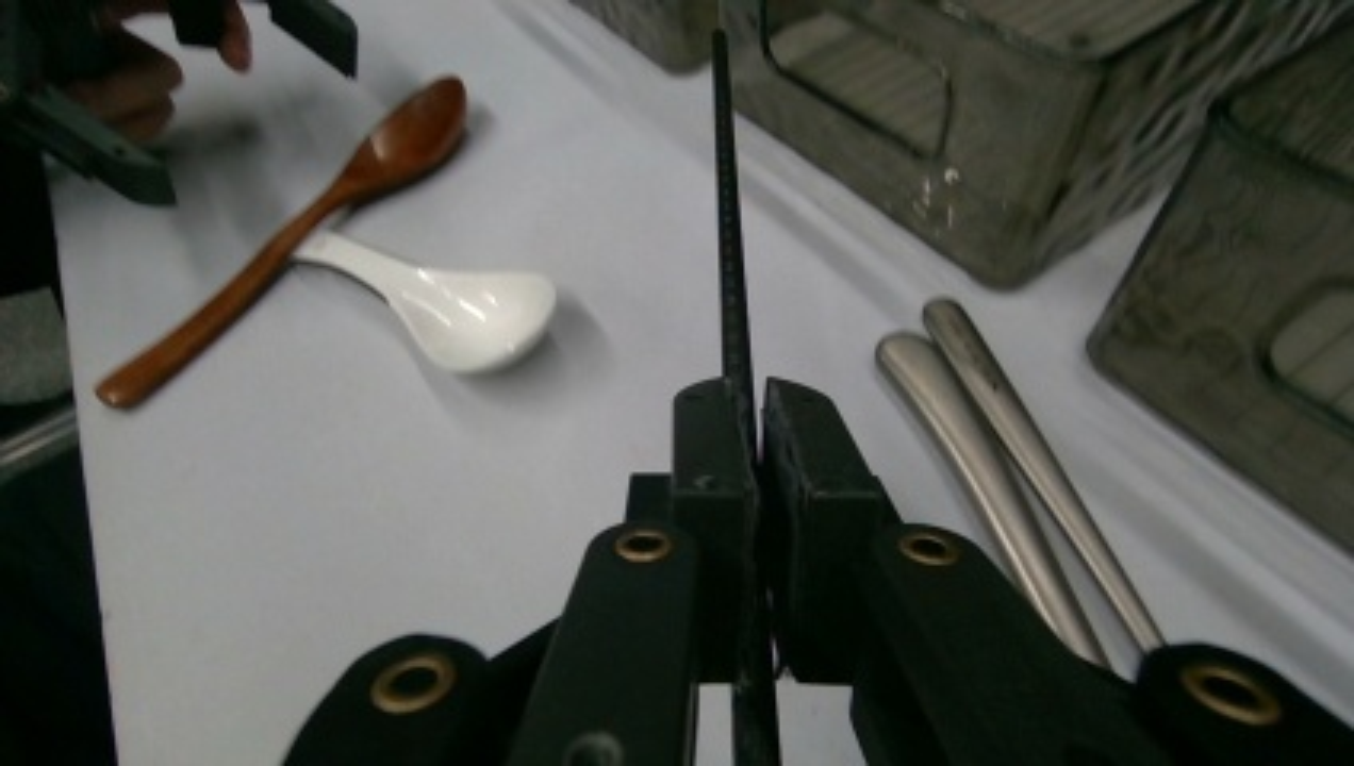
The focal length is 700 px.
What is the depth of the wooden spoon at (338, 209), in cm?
26.6
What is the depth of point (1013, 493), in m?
0.174
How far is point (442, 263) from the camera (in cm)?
26.2
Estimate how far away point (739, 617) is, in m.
0.075
